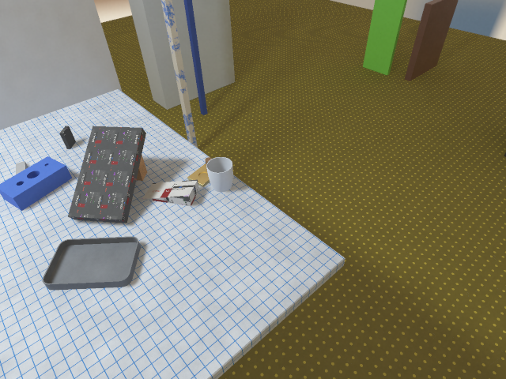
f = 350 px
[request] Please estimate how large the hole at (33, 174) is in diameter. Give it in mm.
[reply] 31
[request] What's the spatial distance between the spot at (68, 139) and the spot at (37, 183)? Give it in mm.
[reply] 218
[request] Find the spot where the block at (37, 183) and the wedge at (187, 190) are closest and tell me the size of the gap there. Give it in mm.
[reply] 229
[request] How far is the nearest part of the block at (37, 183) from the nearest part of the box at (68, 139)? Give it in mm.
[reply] 93
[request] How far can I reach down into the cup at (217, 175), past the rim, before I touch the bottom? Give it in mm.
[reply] 63
